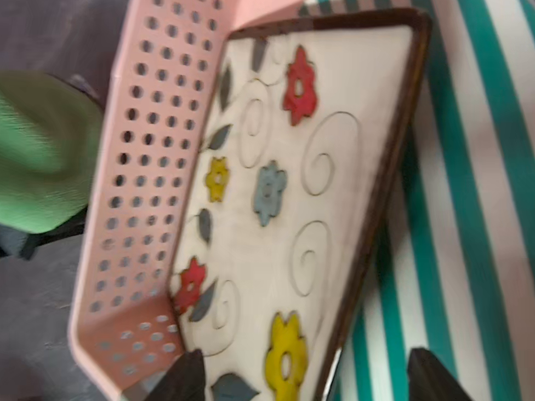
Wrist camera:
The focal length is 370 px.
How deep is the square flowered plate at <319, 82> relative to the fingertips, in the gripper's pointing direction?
11.5 centimeters.

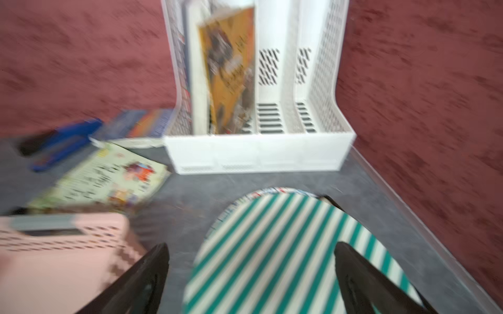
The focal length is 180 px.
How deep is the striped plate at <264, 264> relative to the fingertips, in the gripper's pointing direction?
7.7 centimeters.

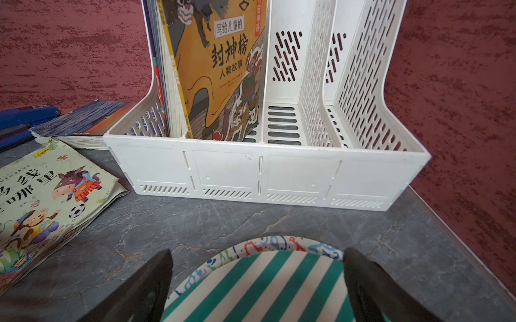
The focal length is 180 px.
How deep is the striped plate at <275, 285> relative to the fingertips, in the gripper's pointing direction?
2.7 centimeters.

